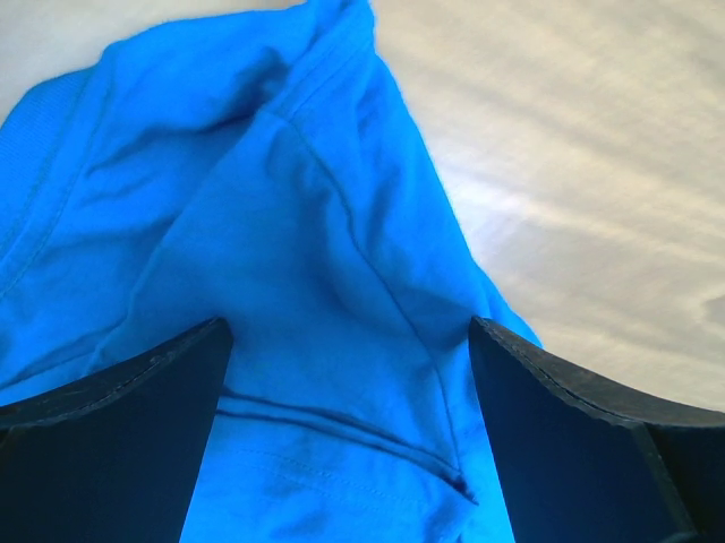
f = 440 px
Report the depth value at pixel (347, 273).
14.9 cm
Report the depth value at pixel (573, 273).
19.5 cm
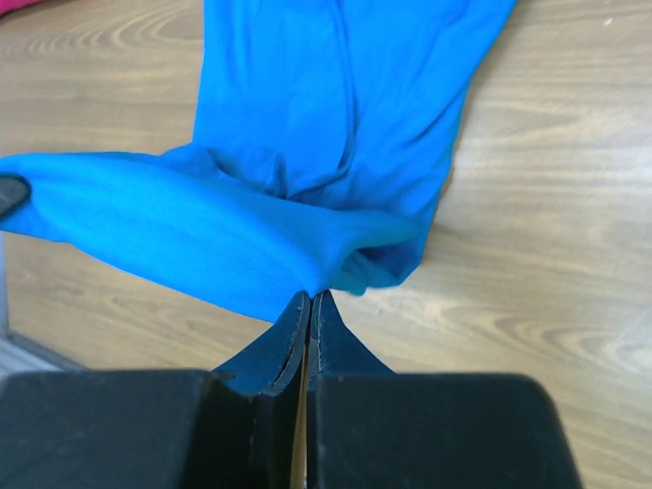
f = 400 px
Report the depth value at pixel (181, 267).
20.7 cm
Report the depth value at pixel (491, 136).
25.8 cm
